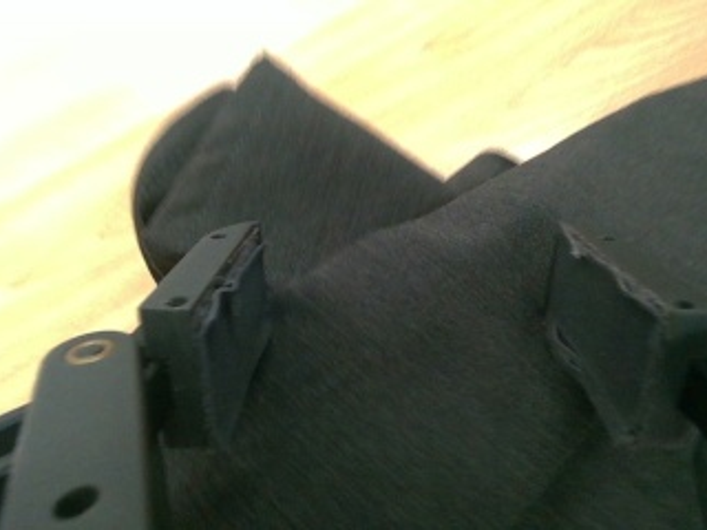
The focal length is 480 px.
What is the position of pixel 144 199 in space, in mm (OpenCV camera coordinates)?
(-87, -27, 204)

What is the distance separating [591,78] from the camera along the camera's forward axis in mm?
232

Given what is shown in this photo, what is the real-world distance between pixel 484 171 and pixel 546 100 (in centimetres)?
5.7

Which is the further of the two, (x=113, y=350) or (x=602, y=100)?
(x=602, y=100)

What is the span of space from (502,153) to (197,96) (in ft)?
0.486

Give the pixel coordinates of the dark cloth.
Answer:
(440,398)

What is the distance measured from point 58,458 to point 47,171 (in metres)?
0.207

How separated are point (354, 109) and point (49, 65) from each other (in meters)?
0.156

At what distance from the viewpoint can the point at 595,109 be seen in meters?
0.224

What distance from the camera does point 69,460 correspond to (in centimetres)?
5.5

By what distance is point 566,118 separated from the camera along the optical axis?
22.3 cm

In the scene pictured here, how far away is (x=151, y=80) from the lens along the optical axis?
0.241 m

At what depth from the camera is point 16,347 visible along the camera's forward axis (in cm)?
19.0

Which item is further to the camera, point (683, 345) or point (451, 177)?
point (451, 177)

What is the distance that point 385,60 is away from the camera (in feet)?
0.790

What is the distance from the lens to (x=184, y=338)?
76 mm

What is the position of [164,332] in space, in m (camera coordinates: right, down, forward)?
(-0.029, 0.011, 0.076)

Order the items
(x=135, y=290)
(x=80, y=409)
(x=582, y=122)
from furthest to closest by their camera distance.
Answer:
1. (x=582, y=122)
2. (x=135, y=290)
3. (x=80, y=409)
